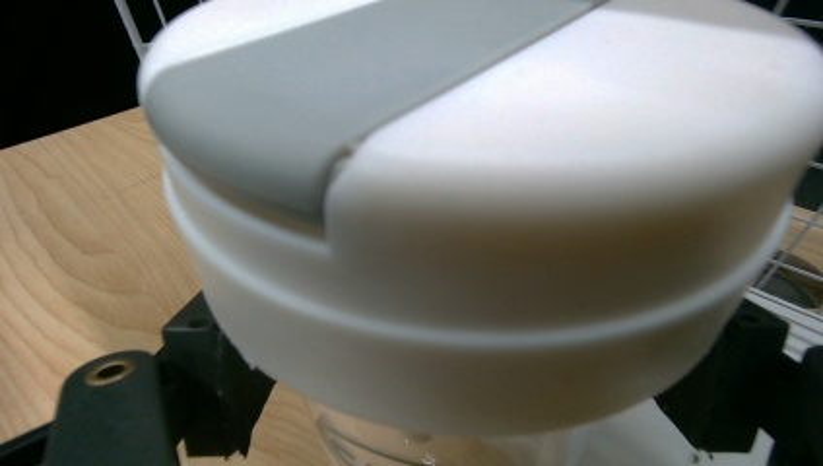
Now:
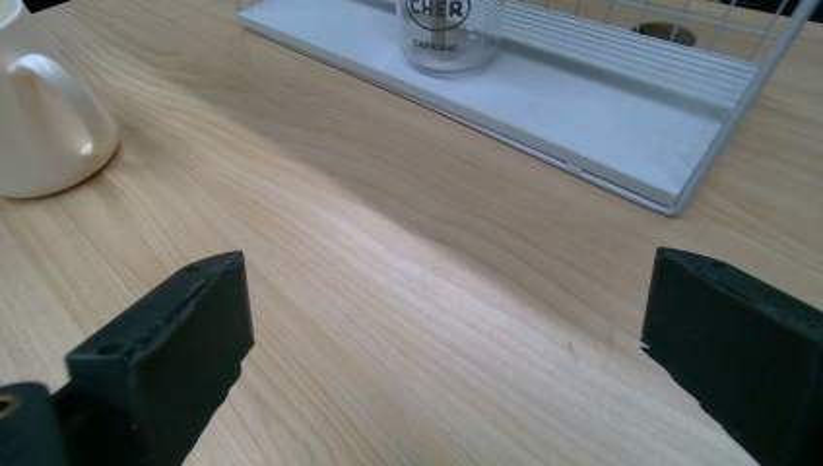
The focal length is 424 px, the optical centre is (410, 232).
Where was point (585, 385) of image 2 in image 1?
out of view
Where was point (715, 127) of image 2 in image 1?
out of view
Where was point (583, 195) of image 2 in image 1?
out of view
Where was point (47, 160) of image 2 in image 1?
out of view
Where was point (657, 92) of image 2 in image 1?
out of view
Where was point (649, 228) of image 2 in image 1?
out of view
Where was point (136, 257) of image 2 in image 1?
out of view
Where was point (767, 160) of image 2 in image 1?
out of view
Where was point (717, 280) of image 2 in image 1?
on the gripper
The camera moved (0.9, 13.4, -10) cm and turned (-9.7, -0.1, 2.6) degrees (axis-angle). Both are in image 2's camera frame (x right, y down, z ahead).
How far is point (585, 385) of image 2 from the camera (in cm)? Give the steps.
In image 1: out of view, so can't triangulate
Depth ≈ 17.2 cm
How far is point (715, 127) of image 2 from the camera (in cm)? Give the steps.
In image 1: out of view, so can't triangulate
Depth ≈ 24.3 cm
